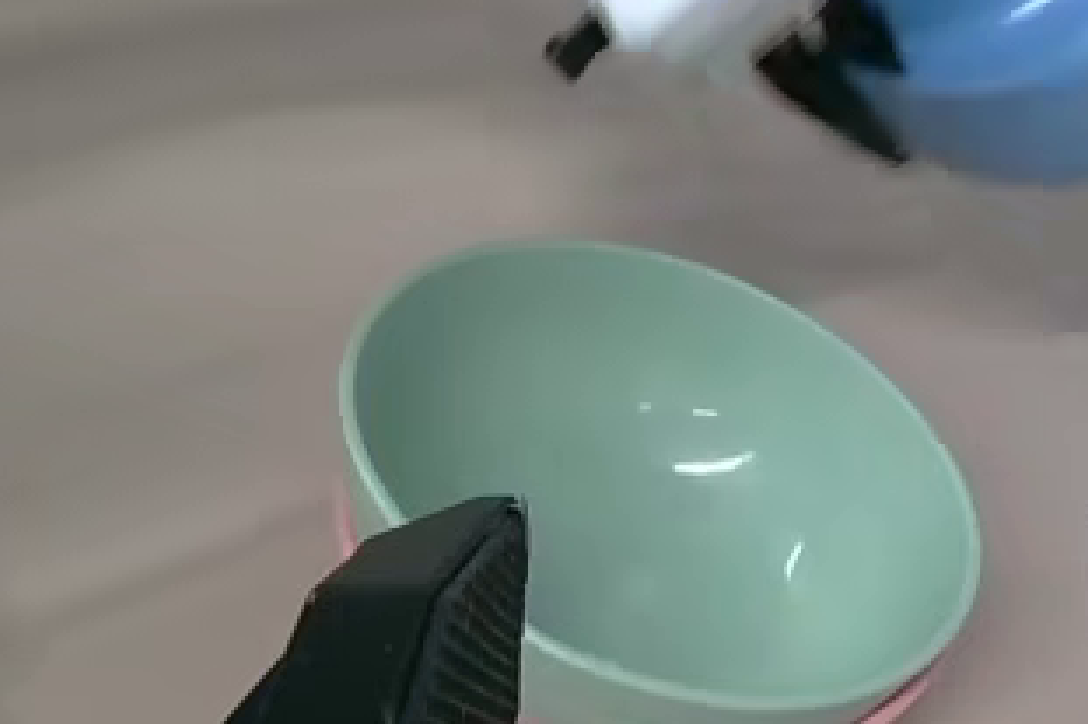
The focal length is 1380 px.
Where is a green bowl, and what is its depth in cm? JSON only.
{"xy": [750, 519], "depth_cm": 34.7}
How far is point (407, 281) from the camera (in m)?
0.29
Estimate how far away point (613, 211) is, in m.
0.43
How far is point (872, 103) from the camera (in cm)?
36.8
